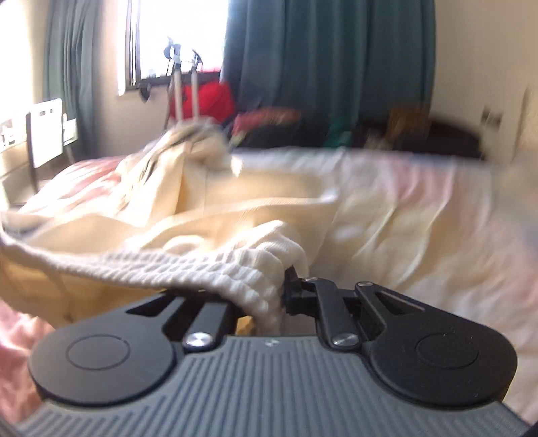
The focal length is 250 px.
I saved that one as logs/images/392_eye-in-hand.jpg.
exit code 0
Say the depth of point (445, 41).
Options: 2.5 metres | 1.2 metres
1.2 metres
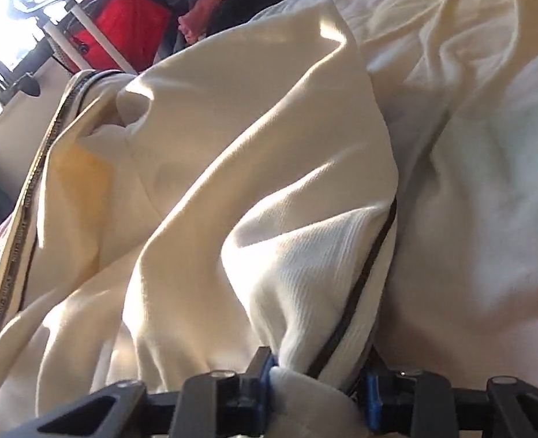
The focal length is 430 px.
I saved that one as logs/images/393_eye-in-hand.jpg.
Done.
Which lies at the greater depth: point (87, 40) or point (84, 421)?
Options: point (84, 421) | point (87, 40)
point (87, 40)
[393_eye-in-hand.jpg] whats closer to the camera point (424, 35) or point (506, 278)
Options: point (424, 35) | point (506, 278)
point (506, 278)
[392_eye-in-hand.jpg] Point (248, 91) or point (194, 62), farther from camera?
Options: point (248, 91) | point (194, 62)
point (248, 91)
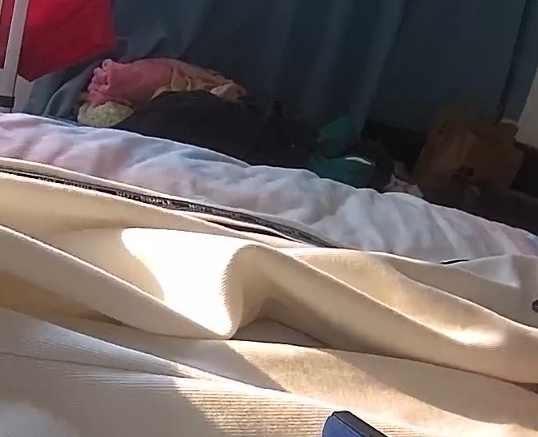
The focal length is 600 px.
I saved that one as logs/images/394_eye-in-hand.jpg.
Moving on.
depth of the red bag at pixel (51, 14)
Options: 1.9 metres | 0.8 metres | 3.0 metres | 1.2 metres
1.2 metres
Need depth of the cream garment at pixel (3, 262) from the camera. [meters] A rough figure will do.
0.2 metres
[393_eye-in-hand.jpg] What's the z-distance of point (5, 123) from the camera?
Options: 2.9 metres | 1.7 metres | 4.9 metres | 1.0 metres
1.7 metres
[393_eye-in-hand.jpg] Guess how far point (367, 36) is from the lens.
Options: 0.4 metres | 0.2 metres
0.4 metres
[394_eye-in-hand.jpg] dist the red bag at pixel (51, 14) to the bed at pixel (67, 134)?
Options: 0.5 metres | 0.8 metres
0.8 metres
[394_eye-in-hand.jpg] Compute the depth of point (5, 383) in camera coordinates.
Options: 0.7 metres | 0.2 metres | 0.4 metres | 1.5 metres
0.2 metres
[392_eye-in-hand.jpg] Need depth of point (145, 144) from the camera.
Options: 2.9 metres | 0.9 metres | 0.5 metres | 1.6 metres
1.6 metres
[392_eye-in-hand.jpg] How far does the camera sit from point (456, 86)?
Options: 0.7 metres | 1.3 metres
1.3 metres
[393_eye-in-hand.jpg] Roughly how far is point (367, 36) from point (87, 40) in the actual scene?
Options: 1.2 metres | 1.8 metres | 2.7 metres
1.2 metres
